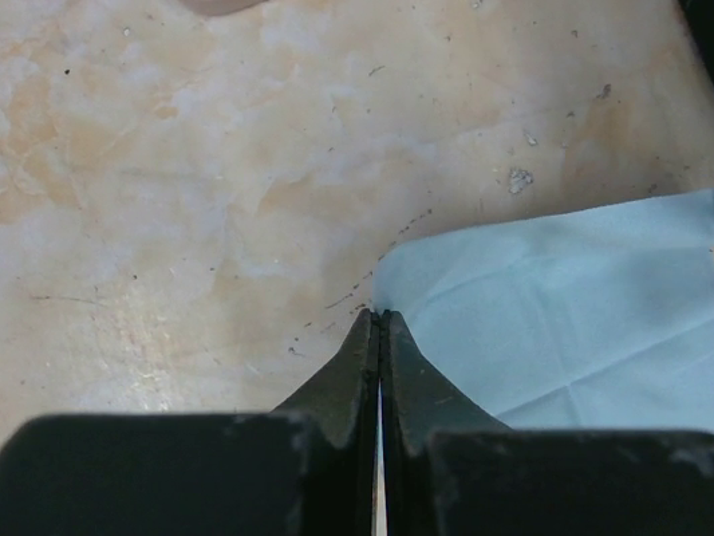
Checking the point at (513,265) against the point at (363,345), the farther from the camera turns out to be the point at (513,265).
From the lens, the point at (263,232) is about 17.8 centimetres away.
In camera coordinates, the point at (196,36) has a depth of 17.5 centimetres.
The camera sees the point at (208,118) at a depth of 17.6 centimetres.
The point at (359,122) has a depth from the camera of 17.6 centimetres.
The distance from the camera to the point at (598,136) is 17.7 centimetres.
